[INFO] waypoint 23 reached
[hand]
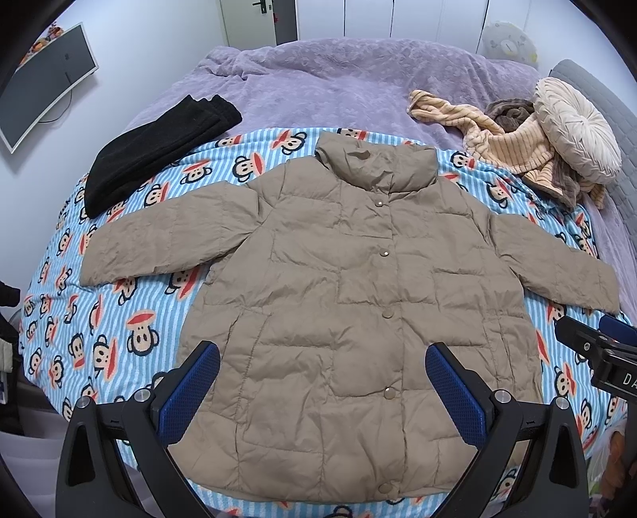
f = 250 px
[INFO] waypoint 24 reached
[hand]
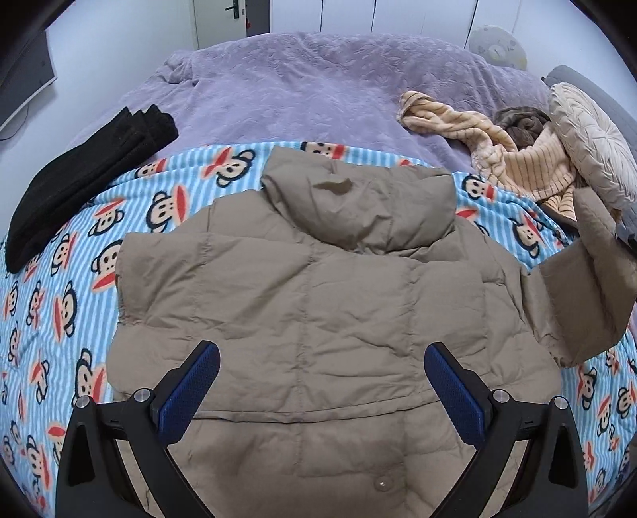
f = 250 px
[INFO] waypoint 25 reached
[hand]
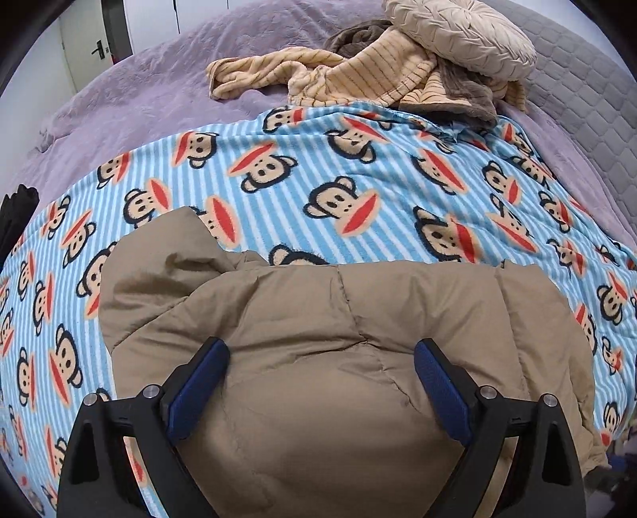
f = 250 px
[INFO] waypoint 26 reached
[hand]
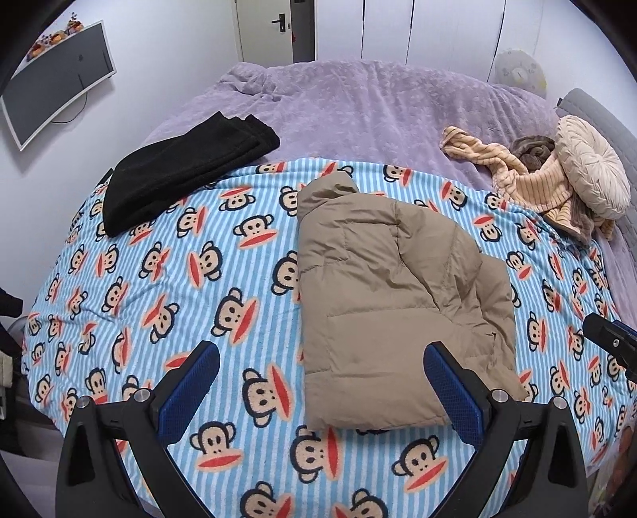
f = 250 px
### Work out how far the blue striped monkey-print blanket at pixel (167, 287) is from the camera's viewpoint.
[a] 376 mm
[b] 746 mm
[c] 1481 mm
a

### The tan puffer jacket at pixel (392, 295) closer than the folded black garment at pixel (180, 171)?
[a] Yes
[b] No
a

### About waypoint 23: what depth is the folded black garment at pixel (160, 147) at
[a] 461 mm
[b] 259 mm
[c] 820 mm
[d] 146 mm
a

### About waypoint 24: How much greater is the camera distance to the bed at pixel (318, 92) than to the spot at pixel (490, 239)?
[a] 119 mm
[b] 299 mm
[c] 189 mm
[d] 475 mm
c

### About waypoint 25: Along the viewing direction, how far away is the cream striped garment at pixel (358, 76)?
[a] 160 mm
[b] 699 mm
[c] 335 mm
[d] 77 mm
c

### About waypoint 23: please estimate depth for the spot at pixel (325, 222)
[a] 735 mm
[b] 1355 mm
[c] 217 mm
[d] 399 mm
d

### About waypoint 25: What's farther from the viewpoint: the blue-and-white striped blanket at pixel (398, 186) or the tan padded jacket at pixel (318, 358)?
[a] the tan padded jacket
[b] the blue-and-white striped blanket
b

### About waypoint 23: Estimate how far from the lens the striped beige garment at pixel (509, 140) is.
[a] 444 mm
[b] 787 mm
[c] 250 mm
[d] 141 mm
a

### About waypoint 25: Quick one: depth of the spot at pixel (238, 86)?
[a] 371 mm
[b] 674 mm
a

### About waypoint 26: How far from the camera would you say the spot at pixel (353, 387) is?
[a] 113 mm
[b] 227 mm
b

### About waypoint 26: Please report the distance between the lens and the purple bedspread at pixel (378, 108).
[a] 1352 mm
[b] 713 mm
b

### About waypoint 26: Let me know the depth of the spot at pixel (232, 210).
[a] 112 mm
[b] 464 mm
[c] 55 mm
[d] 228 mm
b

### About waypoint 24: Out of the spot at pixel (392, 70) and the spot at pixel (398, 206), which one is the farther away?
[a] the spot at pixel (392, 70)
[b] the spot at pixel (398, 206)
a

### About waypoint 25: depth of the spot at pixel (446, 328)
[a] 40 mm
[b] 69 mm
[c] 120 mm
c

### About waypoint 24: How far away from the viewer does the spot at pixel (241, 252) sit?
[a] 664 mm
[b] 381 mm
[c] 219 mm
c

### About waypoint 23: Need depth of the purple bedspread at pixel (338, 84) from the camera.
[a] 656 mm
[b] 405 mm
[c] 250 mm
a

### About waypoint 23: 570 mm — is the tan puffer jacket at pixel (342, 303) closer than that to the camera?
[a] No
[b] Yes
b

